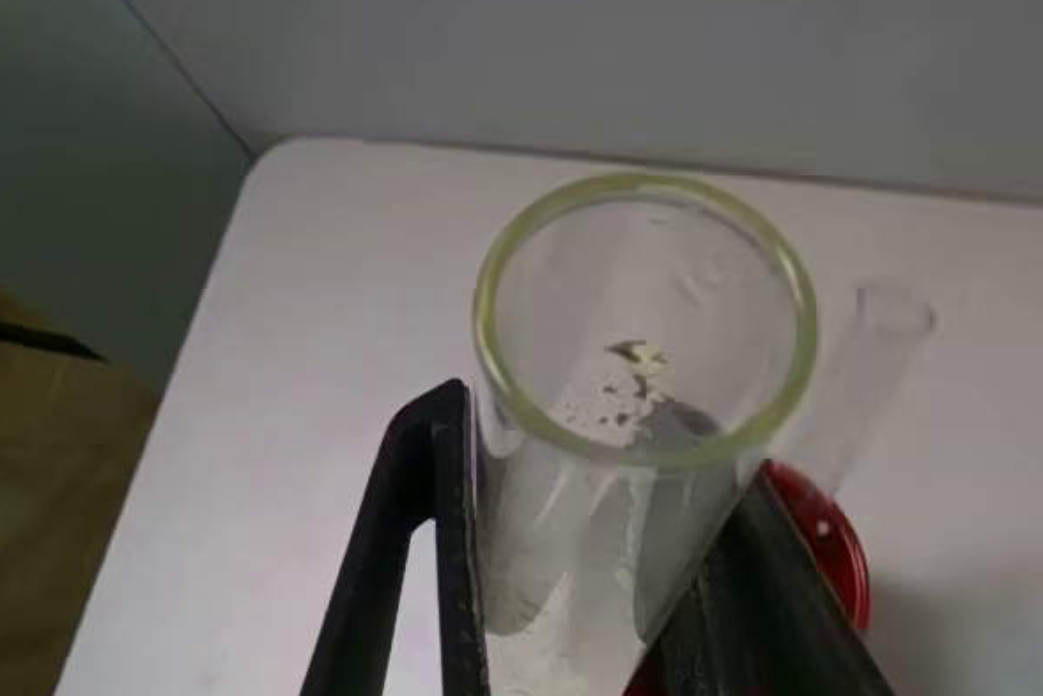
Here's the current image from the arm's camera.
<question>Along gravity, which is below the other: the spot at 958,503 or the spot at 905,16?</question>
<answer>The spot at 958,503.</answer>
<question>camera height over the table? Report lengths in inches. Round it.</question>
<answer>About 16 inches.</answer>
